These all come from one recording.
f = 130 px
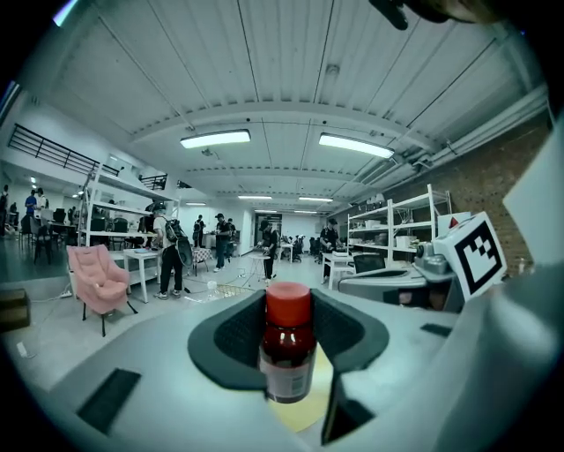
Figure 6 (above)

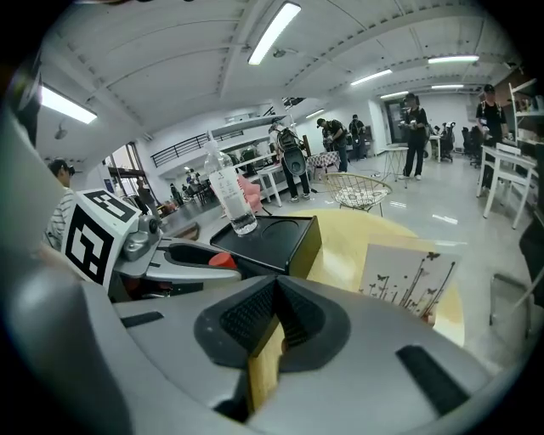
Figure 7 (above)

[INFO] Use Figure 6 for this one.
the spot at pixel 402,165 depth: 2.05 metres.
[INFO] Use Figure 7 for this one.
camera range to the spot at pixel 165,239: 0.15 metres.
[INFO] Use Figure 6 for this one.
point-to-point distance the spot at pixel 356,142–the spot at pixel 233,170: 3.06 metres.
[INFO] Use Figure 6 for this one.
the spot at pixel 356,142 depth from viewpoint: 1.61 metres.
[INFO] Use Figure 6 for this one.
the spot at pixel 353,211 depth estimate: 4.77 metres.
